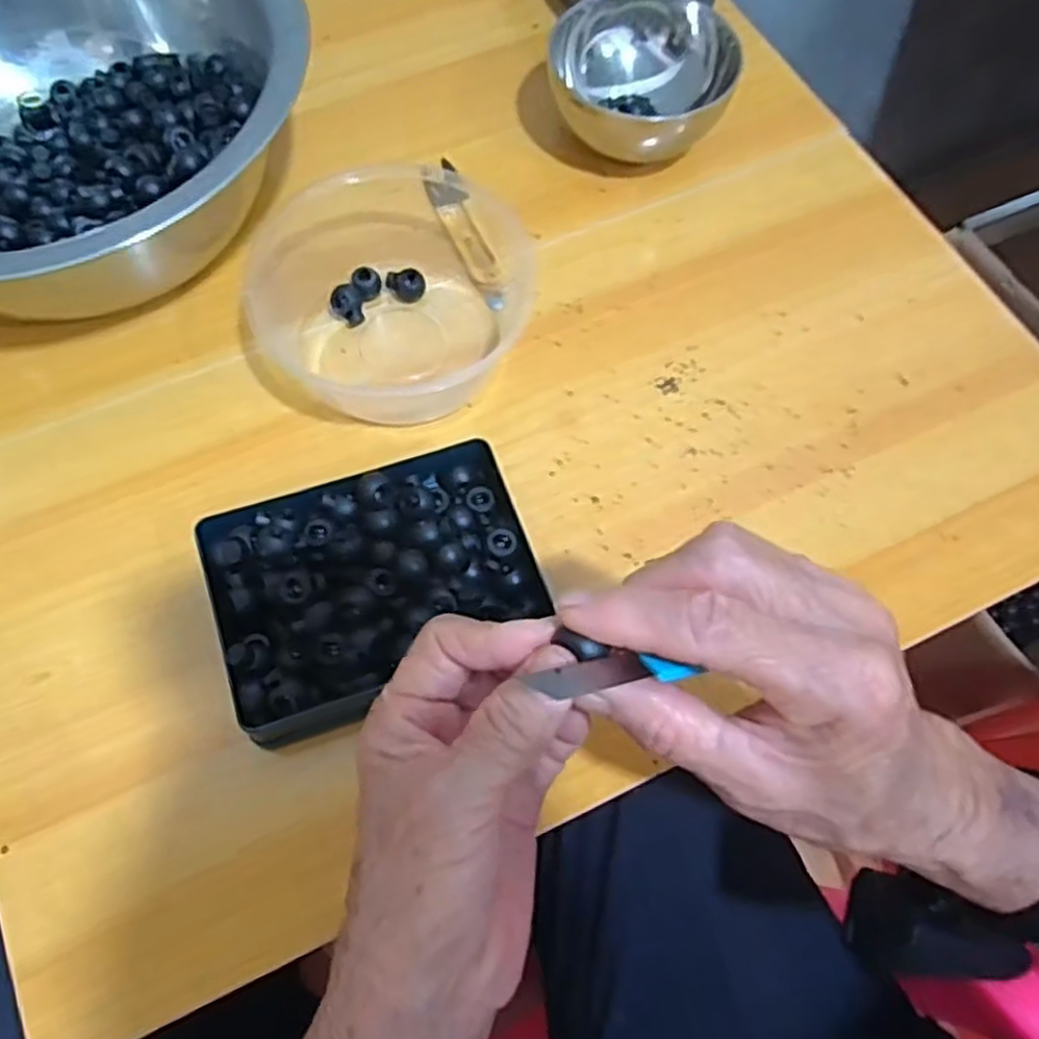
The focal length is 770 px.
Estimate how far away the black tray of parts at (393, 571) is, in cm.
36.0
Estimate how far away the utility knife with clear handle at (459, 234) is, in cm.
46.3
